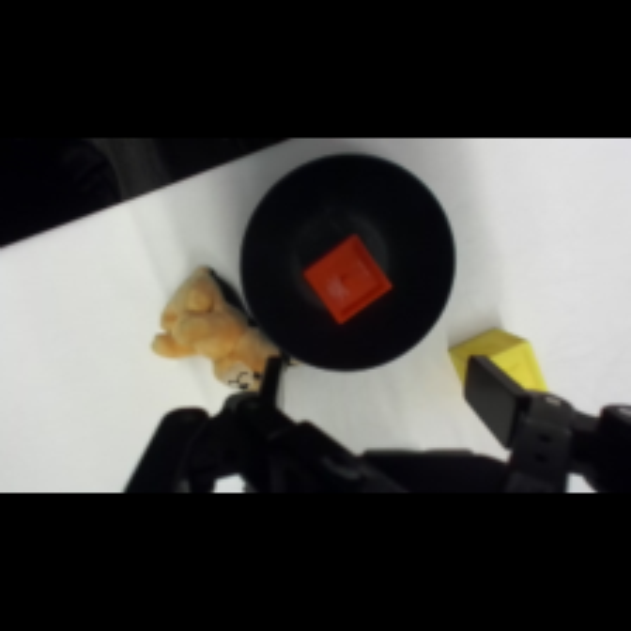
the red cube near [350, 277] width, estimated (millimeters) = 61
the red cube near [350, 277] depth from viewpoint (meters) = 0.328
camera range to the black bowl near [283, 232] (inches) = 12.5
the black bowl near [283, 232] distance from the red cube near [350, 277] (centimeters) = 7.7
